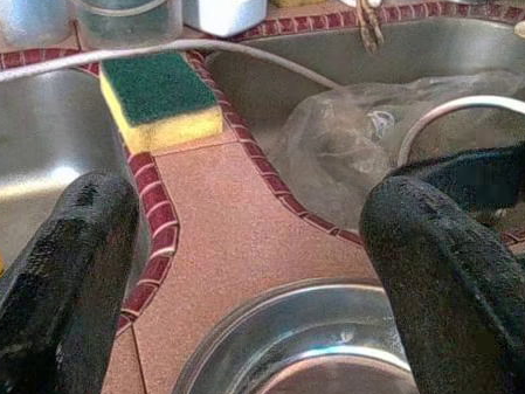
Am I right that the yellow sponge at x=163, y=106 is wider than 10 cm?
No
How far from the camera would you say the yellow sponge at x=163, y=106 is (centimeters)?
32.2 cm
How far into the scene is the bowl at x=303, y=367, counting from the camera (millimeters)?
195 mm
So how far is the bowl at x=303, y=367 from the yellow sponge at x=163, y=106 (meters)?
0.192 m
